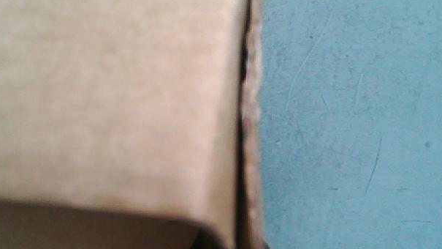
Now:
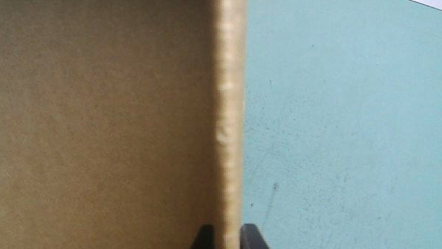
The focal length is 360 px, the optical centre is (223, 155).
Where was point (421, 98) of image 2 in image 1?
out of view
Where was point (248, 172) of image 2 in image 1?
[407, 94]
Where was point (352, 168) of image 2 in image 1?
out of view
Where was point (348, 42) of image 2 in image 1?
out of view
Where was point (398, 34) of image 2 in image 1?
out of view
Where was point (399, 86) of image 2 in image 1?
out of view
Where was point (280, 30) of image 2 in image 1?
out of view
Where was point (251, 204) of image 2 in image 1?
[426, 145]
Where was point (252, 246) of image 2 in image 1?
on the gripper
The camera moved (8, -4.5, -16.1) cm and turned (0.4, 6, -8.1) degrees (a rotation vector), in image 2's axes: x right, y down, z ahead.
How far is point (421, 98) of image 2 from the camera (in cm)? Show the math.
Same point in image 1: out of view, so can't triangulate
Depth by eye ≈ 50.3 cm
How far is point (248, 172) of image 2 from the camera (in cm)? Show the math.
Same point in image 1: (407, 94)
Lens distortion: small
Corrected for the turn = (407, 94) rotated by (-0.4, -6, 8.1) degrees = (368, 122)
Disparity in x = 368 − 248 = 120 px
Pixels from centre = 368 − 223 = 145 px
Depth = (focal length × move right − pixels from centre × move ahead) ÷ disparity = (360 × 8 − 145 × (-16.1)) ÷ 120 = (2880 − (-2334.5)) ÷ 120 = 5214.5 ÷ 120 = 43.5 cm
